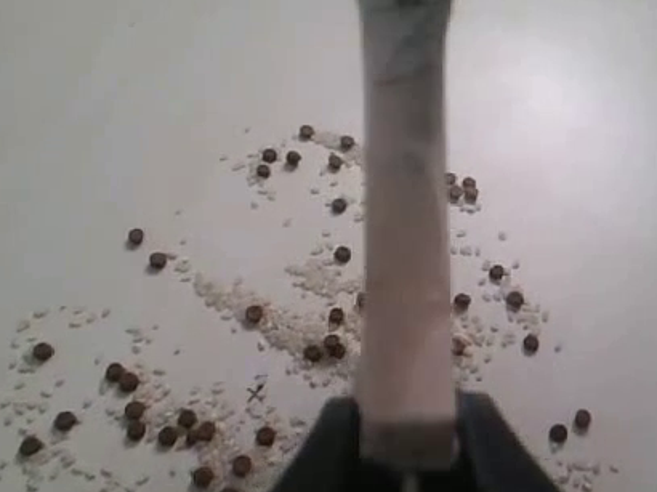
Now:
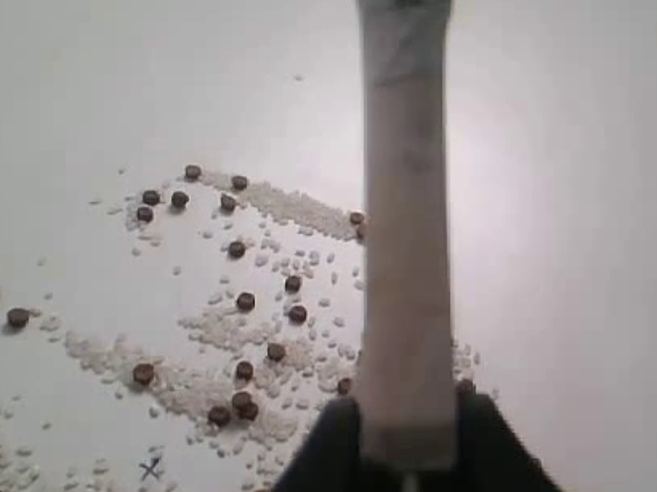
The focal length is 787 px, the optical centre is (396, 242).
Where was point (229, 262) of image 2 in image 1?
[332, 217]
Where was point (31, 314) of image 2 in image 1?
[168, 258]
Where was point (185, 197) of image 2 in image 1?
[297, 156]
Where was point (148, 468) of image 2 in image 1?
[253, 392]
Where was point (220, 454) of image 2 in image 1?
[311, 385]
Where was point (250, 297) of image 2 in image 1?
[347, 250]
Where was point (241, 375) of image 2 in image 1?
[333, 320]
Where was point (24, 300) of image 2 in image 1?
[164, 245]
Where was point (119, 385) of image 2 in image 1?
[234, 321]
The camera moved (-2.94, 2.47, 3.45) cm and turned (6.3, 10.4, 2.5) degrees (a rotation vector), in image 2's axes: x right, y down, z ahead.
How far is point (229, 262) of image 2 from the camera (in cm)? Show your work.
Same point in image 1: (332, 217)
Lens distortion: small
Without the rotation = (332, 217) rotated by (-6.3, -10.4, -2.5) degrees = (185, 311)
Parallax in y = 311 − 262 = 49 px
Pixels from centre = 311 − 242 = 69 px
Depth = (focal length × move down − pixels from centre × move ahead) ÷ parallax = (787 × 2.47 − 69 × 3.45) ÷ 49 = (1943.89 − 238.05) ÷ 49 = 1705.84 ÷ 49 = 34.8 cm
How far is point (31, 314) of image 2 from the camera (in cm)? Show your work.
Same point in image 1: (168, 258)
Lens distortion: small
Without the rotation = (168, 258) rotated by (-6.3, -10.4, -2.5) degrees = (2, 364)
Parallax in y = 364 − 314 = 50 px
Pixels from centre = 364 − 242 = 122 px
Depth = (focal length × move down − pixels from centre × move ahead) ÷ parallax = (787 × 2.47 − 122 × 3.45) ÷ 50 = (1943.89 − 420.9) ÷ 50 = 1522.99 ÷ 50 = 30.5 cm
